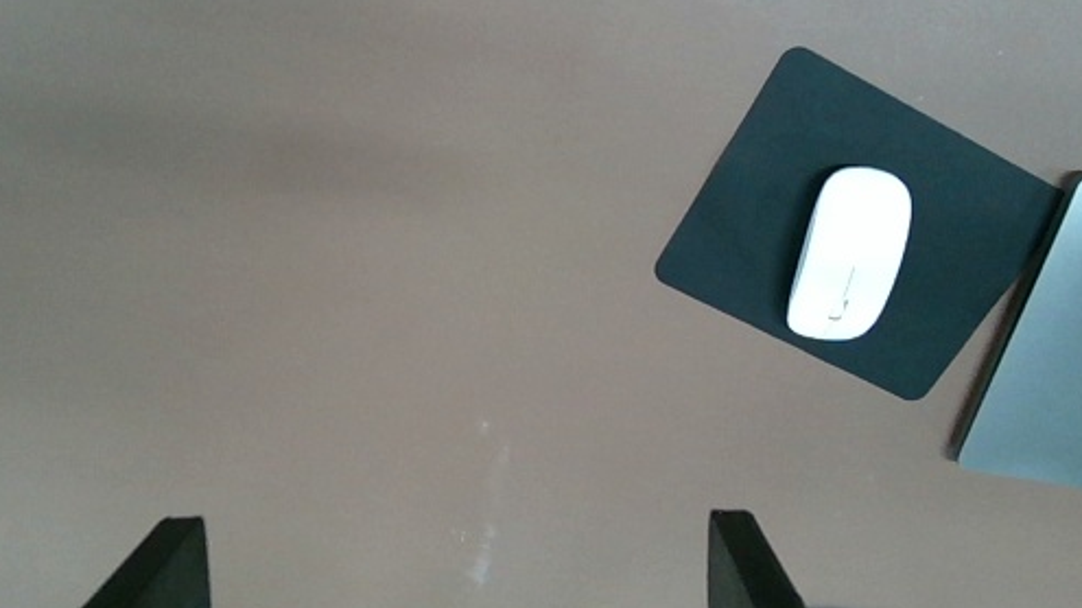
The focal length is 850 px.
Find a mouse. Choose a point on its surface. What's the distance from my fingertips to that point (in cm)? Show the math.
Where the fingertips would meet: at (463, 529), depth ≈ 16.4 cm
Mouse: at (862, 219), depth ≈ 49.2 cm
Forward = object depth - fingertip depth = 49.2 - 16.4 = 32.8 cm
Right of the fingertips ≈ 21.2 cm
Down from the fingertips ≈ -5.6 cm
Straight-line distance = sqrt(forward^2 + right^2 + down^2) = sqrt(32.8^2 + 21.2^2 + (-5.6)^2) = 39.5 cm
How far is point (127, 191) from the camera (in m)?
0.506
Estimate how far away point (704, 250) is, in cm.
52.0
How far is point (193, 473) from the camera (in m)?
0.574
